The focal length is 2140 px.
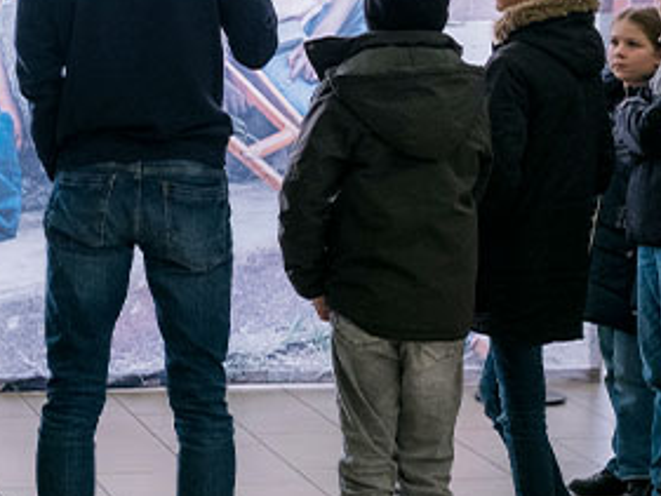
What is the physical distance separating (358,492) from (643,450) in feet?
4.72

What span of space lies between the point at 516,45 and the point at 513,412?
0.80 meters

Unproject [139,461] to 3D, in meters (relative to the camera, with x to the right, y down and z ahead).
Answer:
(-0.55, 0.62, 6.20)

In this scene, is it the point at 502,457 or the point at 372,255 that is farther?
the point at 502,457

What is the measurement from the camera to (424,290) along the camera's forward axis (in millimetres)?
4313

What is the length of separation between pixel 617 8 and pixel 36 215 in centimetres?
225

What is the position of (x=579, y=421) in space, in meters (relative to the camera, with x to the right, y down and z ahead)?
(0.80, 0.56, 7.02)

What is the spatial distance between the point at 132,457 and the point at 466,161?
2217 mm

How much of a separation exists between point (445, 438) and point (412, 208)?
19.3 inches

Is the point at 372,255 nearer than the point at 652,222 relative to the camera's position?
Yes

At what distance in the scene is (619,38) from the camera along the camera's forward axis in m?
5.39

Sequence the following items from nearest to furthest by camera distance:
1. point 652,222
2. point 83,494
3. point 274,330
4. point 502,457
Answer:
point 83,494, point 652,222, point 502,457, point 274,330

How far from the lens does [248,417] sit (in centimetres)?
694

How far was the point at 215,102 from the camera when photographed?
13.9ft

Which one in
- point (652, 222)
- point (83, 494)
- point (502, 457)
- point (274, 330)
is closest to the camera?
point (83, 494)

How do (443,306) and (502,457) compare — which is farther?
(502,457)

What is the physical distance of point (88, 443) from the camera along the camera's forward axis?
4.27 m

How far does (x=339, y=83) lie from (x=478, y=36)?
3314 millimetres

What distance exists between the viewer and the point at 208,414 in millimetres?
4275

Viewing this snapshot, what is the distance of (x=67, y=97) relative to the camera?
4178 mm

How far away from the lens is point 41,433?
168 inches

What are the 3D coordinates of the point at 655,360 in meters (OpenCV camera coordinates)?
(0.79, 0.27, 5.31)

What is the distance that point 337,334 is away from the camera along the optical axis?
443 cm
